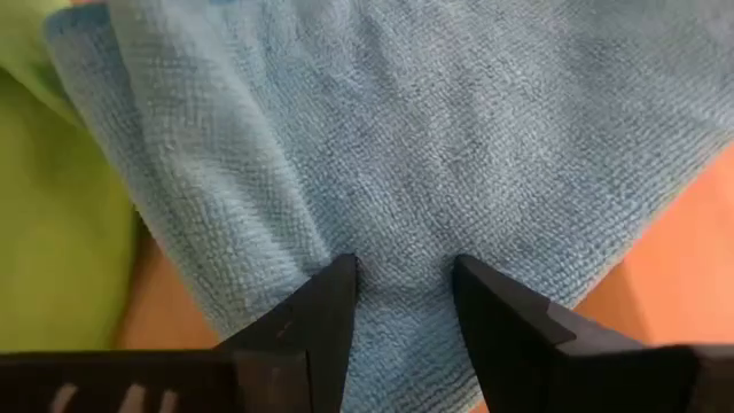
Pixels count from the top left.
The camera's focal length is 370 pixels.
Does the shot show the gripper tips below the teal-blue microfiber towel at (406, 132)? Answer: yes
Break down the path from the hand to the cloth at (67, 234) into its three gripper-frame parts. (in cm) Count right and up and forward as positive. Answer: (-10, +1, +0)
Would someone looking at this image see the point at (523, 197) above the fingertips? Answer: yes
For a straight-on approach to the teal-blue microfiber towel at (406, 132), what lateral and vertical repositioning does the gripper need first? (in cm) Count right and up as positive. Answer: (+0, +4)
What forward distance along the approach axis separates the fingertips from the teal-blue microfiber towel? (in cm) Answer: 2
